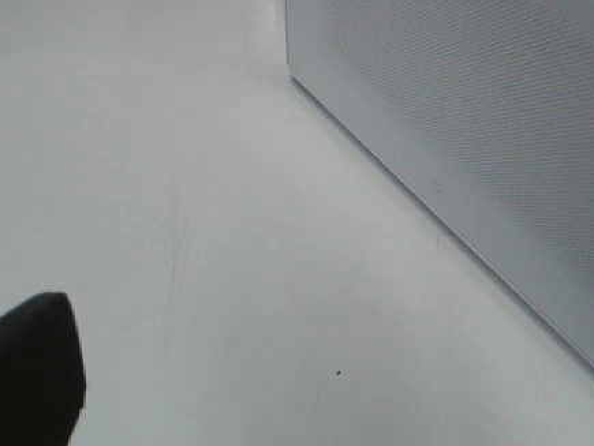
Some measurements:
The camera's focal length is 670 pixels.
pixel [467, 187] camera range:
16.2 in
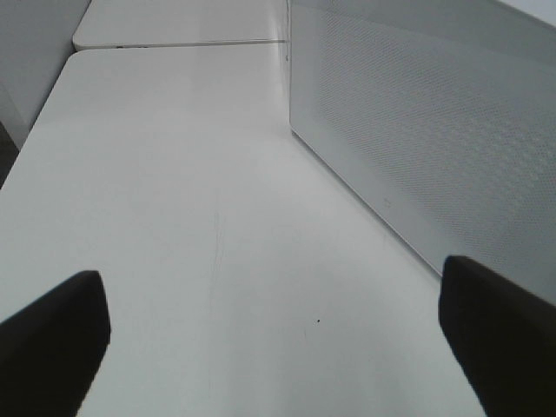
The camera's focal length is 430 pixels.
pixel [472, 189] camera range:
12.7 in
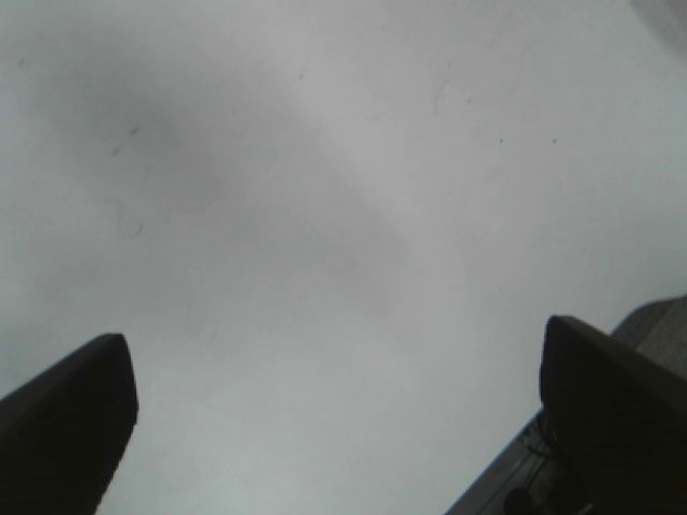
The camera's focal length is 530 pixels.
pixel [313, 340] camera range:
9.0 in
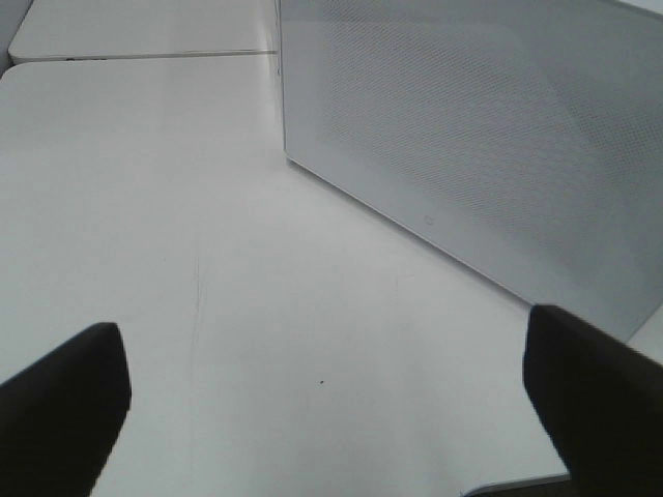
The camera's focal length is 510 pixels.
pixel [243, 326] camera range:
16.6 in
